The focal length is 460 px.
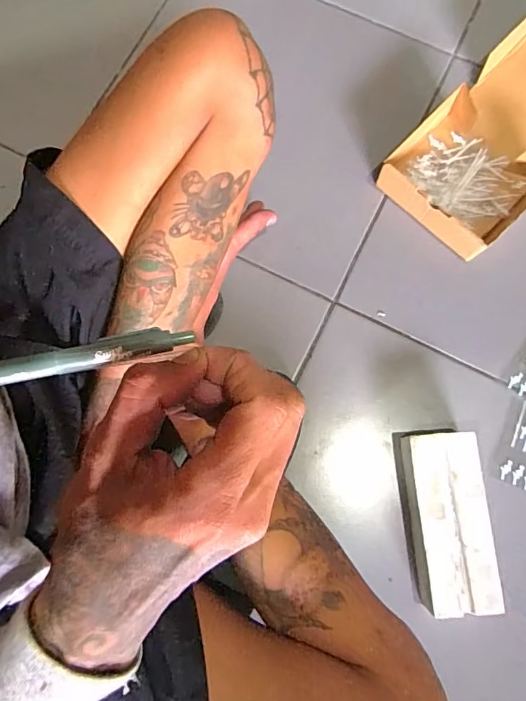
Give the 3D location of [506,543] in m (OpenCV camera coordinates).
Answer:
(0.271, 0.214, 0.513)

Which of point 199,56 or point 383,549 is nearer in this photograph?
point 199,56

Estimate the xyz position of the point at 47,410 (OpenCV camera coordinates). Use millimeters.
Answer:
(-190, 52, 413)

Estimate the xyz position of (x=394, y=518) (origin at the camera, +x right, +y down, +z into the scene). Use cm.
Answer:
(14.8, 18.9, 52.2)

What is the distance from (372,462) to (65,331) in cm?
35.5

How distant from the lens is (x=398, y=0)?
2.069 feet

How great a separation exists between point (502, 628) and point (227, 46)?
2.079 feet

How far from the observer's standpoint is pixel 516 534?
51.3 cm

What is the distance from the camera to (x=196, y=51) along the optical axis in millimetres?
378

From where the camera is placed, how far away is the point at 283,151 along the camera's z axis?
62.1 centimetres

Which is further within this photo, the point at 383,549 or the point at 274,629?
the point at 383,549

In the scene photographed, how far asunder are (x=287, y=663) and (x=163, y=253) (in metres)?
0.362

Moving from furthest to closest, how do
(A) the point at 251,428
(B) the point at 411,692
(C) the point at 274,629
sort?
(C) the point at 274,629 → (B) the point at 411,692 → (A) the point at 251,428

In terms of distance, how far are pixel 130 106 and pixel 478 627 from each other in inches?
24.67

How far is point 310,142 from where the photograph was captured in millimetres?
621

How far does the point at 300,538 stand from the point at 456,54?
0.650 meters

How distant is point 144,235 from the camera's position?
0.422 m

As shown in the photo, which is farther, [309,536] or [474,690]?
[474,690]

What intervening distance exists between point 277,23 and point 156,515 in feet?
2.327

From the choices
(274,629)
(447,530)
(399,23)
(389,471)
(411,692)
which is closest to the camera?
(411,692)

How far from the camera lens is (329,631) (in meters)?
0.393

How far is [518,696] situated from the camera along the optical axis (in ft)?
1.557

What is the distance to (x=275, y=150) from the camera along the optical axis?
2.041 feet
